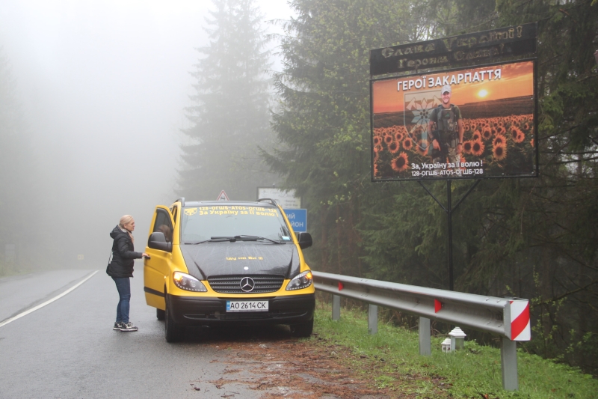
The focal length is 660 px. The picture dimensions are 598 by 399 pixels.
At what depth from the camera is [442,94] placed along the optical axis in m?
11.5

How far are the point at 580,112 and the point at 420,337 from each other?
5.44m

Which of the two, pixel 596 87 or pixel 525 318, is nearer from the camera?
pixel 525 318

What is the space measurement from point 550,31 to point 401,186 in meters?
10.4

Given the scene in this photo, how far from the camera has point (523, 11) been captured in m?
11.7

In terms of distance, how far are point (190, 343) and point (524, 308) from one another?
4.90 m

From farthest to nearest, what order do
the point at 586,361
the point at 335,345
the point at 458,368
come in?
the point at 586,361 > the point at 335,345 > the point at 458,368

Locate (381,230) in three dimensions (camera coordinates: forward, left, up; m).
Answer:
(19.81, -2.48, -0.94)

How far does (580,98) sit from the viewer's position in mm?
10875

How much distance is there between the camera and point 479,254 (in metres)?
13.4

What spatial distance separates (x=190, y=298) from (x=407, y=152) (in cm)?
528

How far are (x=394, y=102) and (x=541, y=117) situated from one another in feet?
8.34

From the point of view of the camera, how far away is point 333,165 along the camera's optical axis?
25.3m

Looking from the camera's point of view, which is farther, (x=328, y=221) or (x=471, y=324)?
(x=328, y=221)

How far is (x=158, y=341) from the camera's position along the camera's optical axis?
9242mm

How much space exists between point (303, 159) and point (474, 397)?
22.0 meters

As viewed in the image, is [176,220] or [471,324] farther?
[176,220]

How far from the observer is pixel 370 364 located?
7250 millimetres

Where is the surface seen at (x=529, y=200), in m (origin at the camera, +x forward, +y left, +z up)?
(12.20, -4.27, -0.01)

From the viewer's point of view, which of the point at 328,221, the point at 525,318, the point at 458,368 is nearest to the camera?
the point at 525,318

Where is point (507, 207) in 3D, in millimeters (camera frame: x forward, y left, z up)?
(13445, -4262, -168)

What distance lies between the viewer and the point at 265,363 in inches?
291

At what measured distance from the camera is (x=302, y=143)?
2636 cm
